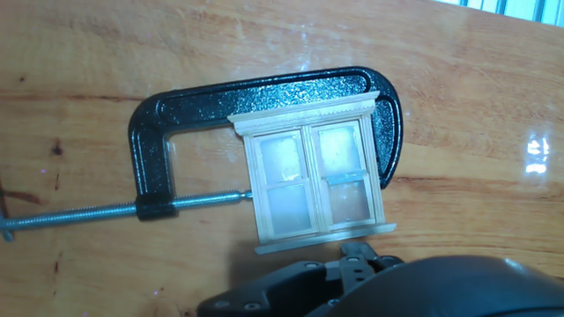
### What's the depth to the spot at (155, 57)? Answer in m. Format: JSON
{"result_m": 0.45}

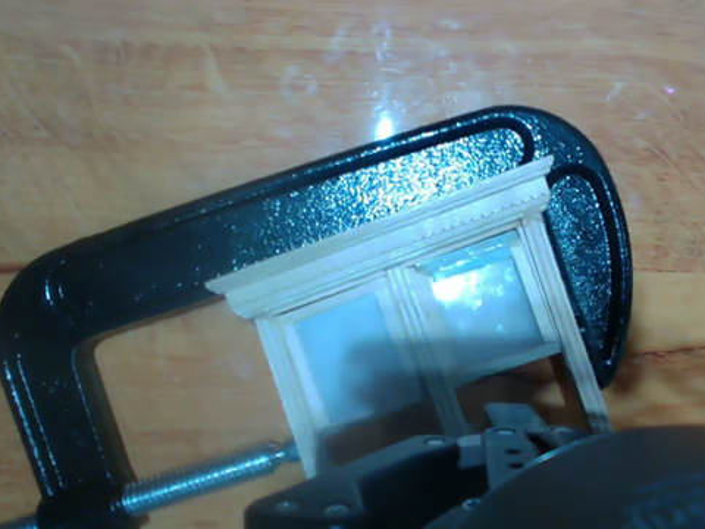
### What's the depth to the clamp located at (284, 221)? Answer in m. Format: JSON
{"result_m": 0.31}

